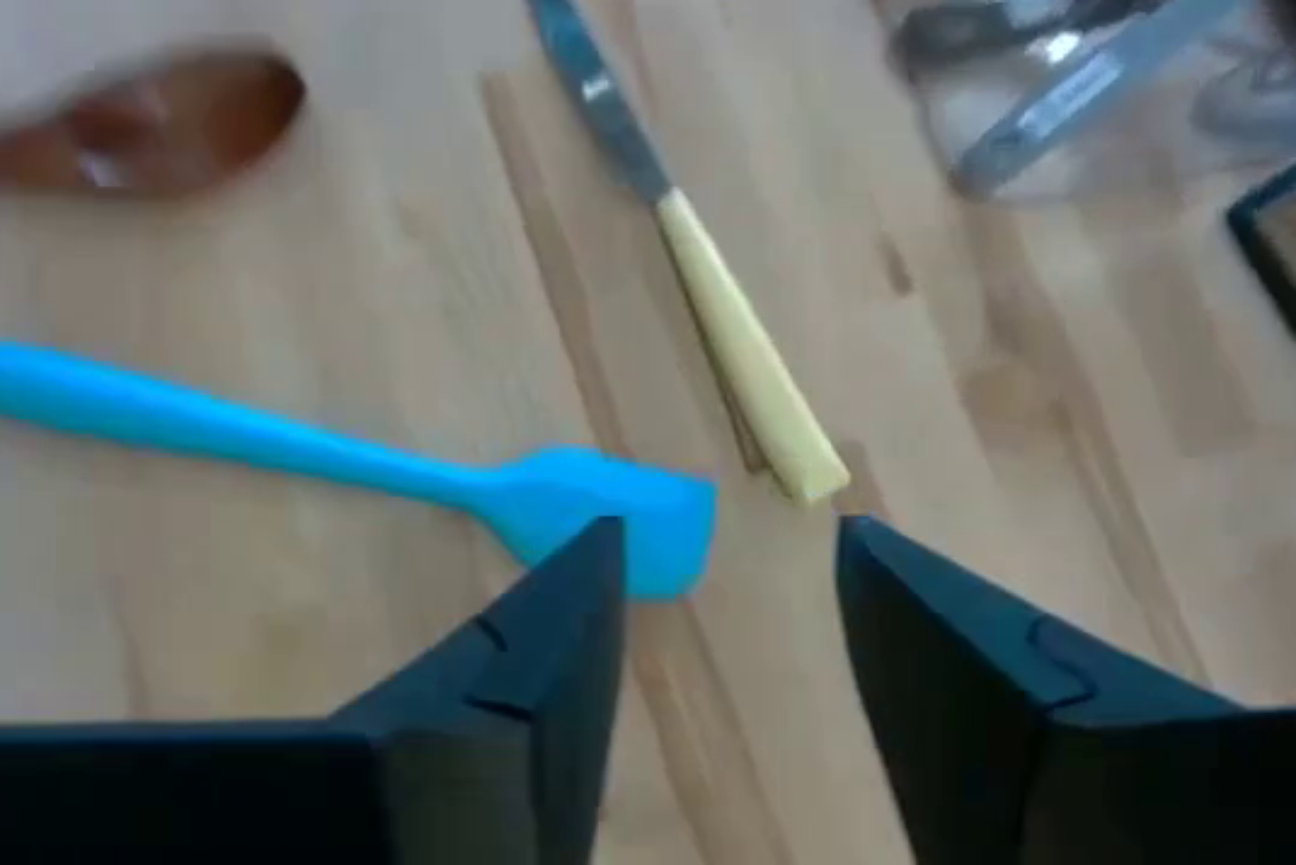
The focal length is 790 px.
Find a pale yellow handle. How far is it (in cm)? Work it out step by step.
Position in the image: (790, 439)
Edge pixels: (656, 206), (824, 495)
Size in pixels = sqrt((824 - 656)**2 + (495 - 206)**2) = 334 px
Real size ~ 11.0 cm
Distance = focal length * real size / size in pixels = 790 * 11.0 / 334 = 26.0 cm
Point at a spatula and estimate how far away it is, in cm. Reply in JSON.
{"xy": [538, 497], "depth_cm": 22.8}
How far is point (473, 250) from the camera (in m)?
0.244
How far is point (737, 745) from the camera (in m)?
0.232
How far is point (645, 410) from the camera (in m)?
0.248
